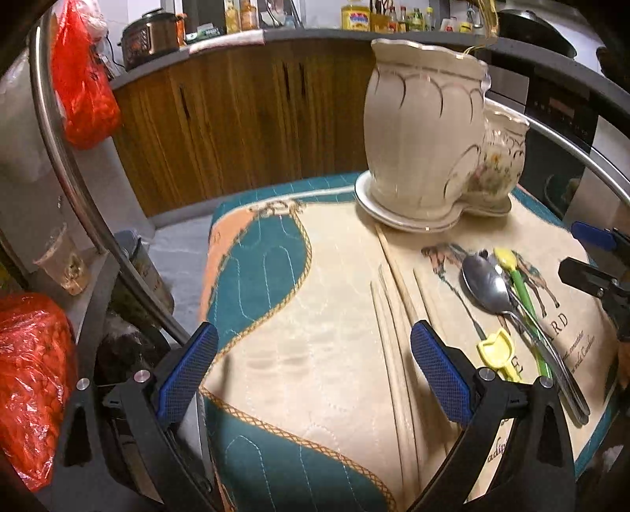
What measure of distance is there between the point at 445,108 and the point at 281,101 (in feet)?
2.96

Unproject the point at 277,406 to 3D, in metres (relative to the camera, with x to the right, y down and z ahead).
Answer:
(-0.018, 0.077, 0.109)

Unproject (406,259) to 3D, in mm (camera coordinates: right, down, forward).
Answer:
(72, 1, 178)

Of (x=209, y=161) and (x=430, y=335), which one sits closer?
(x=430, y=335)

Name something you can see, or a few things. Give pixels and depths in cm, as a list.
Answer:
- chopsticks (394, 315): 14.6 cm

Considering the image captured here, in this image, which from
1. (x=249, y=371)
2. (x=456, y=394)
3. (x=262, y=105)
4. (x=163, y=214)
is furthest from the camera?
(x=163, y=214)

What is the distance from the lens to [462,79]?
0.309 feet

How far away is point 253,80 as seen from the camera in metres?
0.71

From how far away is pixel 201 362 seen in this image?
90 mm

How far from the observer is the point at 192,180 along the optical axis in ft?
3.10

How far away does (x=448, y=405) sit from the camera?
0.07m

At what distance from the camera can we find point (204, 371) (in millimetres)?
92

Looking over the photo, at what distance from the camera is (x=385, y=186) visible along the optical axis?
0.18m

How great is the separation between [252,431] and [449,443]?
10.5 centimetres

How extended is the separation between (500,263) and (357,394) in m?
0.17

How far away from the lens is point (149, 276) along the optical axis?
613 mm

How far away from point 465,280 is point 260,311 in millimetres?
144

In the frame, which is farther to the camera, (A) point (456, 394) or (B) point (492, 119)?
(B) point (492, 119)
